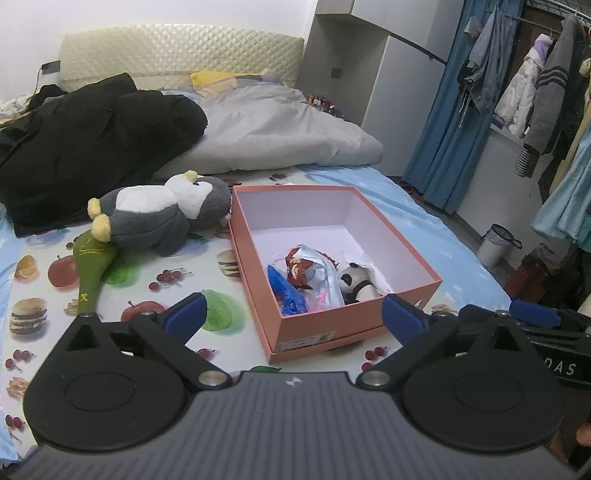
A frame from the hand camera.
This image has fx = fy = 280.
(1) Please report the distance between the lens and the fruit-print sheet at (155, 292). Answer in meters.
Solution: 0.453 m.
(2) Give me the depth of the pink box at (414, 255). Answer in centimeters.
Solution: 50.5 cm.
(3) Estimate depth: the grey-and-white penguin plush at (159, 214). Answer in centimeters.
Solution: 49.3 cm.
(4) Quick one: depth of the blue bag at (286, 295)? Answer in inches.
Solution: 16.8 in.
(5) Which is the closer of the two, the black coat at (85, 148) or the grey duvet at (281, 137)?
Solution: The black coat.
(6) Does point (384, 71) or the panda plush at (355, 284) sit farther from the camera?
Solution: Point (384, 71).
